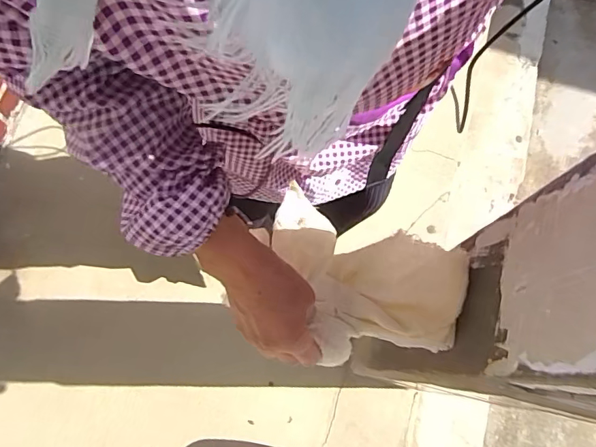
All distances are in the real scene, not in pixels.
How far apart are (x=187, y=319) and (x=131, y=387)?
0.711ft

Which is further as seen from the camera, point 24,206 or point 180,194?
point 24,206

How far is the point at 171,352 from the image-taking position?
1.230m

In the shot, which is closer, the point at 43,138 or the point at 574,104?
the point at 43,138

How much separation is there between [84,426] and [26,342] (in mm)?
255

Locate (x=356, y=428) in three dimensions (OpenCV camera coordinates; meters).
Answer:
(0.147, 0.518, 1.174)

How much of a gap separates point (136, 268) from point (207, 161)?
3.062ft

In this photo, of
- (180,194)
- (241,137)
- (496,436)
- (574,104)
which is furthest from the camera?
(574,104)

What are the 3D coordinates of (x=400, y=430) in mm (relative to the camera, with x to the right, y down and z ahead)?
(260, 524, 1182)

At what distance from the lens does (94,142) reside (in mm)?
345

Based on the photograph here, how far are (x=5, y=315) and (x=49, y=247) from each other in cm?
19.6

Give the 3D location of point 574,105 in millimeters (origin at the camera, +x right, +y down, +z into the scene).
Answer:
(1009, -429, 1712)

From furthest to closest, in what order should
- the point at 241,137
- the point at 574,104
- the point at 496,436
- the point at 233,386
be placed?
1. the point at 574,104
2. the point at 496,436
3. the point at 233,386
4. the point at 241,137

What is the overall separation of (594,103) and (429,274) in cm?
159.4

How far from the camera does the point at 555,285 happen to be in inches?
13.44

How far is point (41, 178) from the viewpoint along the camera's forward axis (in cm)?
125.8

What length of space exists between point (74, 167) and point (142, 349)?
0.531 meters

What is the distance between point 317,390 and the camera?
1.197 meters

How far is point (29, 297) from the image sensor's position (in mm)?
1176

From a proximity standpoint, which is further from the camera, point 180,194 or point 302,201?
point 302,201

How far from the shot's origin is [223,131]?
0.535 meters

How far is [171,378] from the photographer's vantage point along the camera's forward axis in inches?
47.10

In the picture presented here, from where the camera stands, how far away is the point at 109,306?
4.089ft
